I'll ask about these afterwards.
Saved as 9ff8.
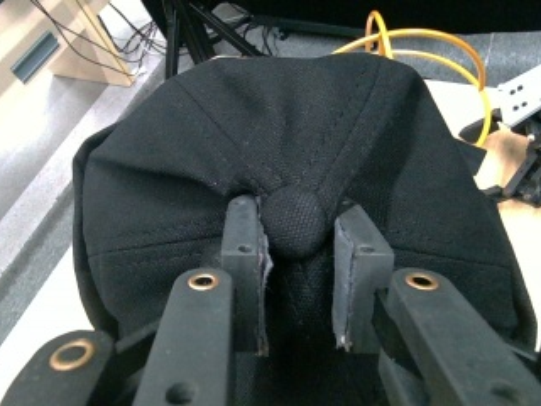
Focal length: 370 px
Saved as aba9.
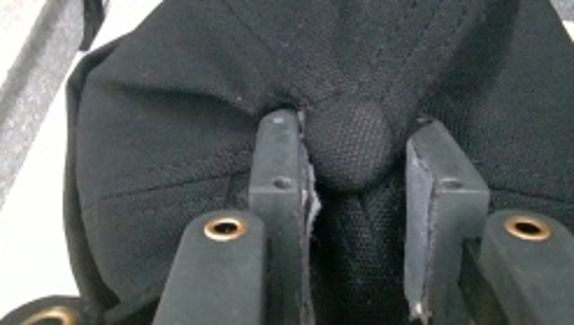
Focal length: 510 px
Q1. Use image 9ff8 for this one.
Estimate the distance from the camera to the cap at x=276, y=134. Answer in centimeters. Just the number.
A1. 10.9

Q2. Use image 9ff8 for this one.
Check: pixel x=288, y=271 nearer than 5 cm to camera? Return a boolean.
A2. False

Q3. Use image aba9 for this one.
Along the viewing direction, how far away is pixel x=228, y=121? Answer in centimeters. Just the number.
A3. 11.3

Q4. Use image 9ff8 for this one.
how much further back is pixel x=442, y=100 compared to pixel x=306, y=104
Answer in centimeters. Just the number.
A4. 41.1

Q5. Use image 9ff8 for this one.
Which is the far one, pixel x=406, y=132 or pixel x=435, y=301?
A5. pixel x=406, y=132

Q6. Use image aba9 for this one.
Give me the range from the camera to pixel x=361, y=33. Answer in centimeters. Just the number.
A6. 10.7

